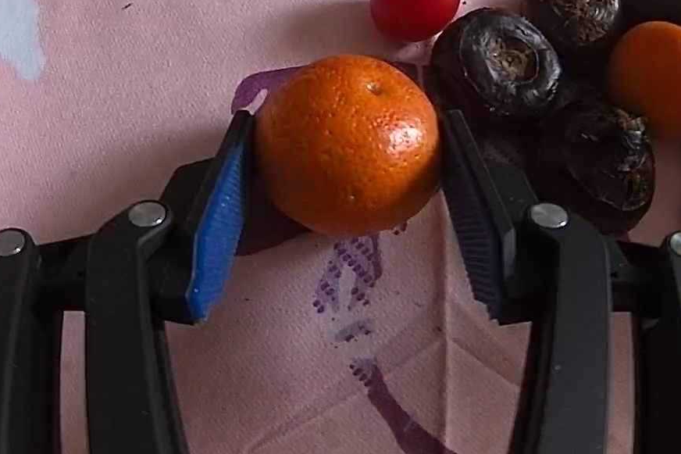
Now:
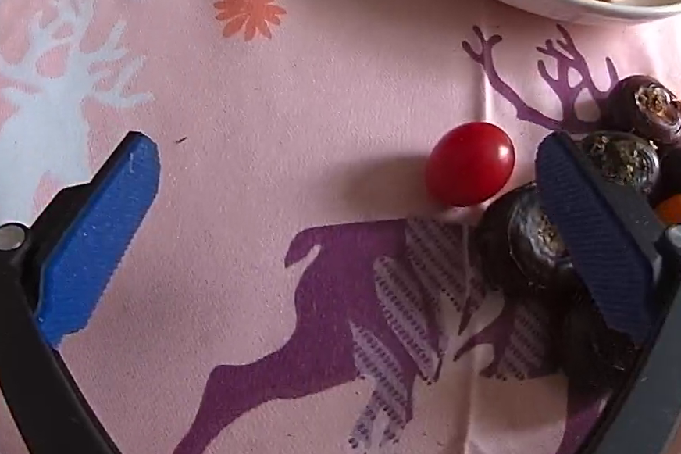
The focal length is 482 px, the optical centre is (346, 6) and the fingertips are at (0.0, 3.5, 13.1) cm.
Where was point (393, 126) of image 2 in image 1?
out of view
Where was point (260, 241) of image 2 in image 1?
[205, 89]
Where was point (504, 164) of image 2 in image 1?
out of view
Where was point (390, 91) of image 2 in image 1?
out of view
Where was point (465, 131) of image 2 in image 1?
out of view
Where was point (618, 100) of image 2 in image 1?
out of view
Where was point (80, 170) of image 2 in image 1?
[31, 48]
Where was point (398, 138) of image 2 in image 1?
out of view
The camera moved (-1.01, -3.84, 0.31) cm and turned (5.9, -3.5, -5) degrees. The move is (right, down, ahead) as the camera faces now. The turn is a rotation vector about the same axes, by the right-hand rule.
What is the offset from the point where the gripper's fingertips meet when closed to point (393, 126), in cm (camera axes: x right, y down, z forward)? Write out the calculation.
In image 1: out of view, so can't triangulate
Depth by eye ≈ 17.8 cm
Right of the camera ≈ 1.8 cm
Down from the camera ≈ 4.6 cm
Offset = (right, down, depth) - fingertips = (1.8, 4.6, 17.8) - (0.0, 3.5, 13.1) = (1.8, 1.1, 4.7) cm
Would the fingertips close on that exact spot? no
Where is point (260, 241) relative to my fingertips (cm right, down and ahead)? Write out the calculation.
In image 1: (205, 89)
Lens distortion: too large to triangulate
Depth by eye ≈ 14.1 cm
Right of the camera ≈ -2.8 cm
Down from the camera ≈ 7.6 cm
Offset = (right, down, depth) - fingertips = (-2.8, 7.6, 14.1) - (0.0, 3.5, 13.1) = (-2.8, 4.1, 1.0) cm
Would the fingertips close on that exact spot? no
